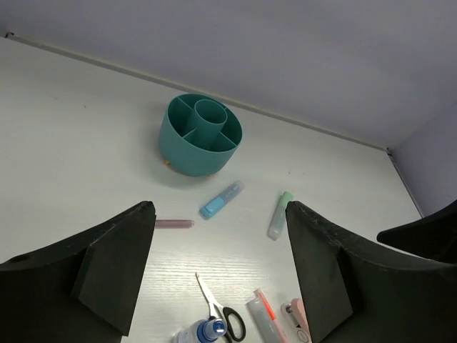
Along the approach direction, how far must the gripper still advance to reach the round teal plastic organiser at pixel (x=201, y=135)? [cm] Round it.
Approx. 29 centimetres.
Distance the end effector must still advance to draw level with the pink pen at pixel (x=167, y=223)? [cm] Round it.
Approx. 15 centimetres.
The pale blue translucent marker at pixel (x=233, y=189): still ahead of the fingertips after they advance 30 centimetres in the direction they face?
No.
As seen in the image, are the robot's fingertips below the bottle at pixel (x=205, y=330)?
No.
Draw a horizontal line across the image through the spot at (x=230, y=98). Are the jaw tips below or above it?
Below.
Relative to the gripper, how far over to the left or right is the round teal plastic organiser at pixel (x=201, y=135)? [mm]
46 millimetres left.
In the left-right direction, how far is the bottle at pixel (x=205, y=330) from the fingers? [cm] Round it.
2 centimetres left.
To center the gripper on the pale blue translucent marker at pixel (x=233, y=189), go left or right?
Right.
